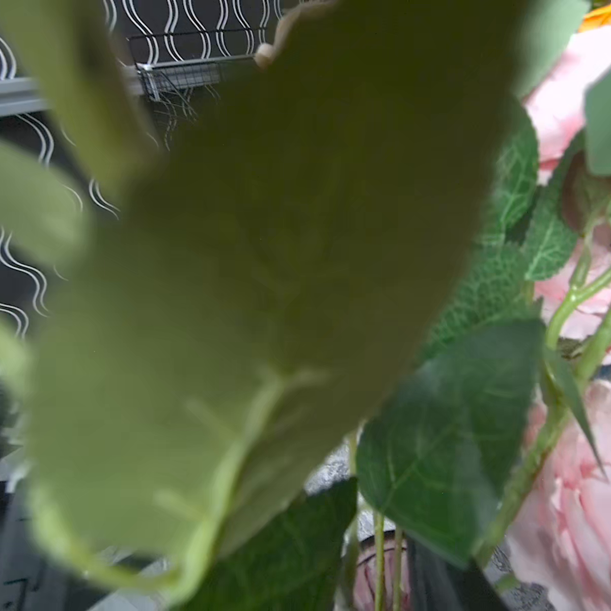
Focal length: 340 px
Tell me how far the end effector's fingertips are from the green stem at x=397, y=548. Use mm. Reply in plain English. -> The separation between the fingertips and the green stem at x=397, y=548 measures 27 millimeters.
